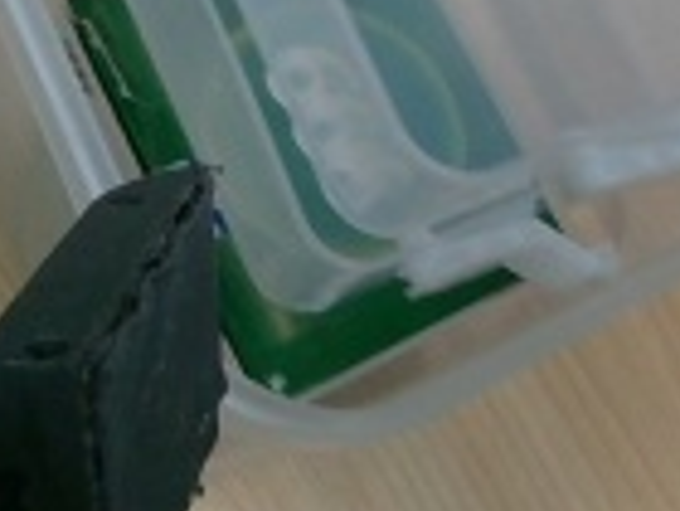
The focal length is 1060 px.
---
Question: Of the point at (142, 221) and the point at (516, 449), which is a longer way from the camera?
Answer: the point at (516, 449)

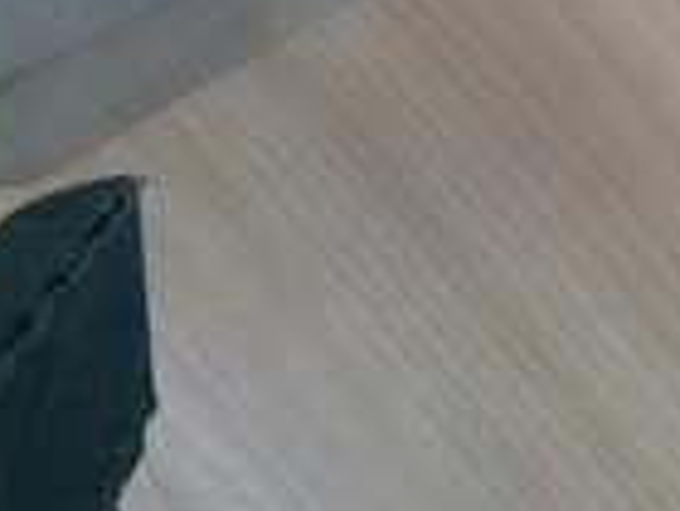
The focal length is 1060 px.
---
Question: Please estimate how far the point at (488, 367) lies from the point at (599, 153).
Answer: 6.7 centimeters

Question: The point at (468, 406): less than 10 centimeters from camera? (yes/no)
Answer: no

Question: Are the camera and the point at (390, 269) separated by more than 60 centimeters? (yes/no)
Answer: no

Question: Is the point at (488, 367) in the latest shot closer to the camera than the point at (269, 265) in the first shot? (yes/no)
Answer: no

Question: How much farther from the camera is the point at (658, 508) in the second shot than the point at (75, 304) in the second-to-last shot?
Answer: 16.1 centimeters

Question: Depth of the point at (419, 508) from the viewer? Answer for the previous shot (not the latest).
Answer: 27.3 centimeters

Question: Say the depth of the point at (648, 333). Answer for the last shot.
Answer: 25.2 centimeters

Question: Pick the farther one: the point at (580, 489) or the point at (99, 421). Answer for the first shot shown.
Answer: the point at (580, 489)

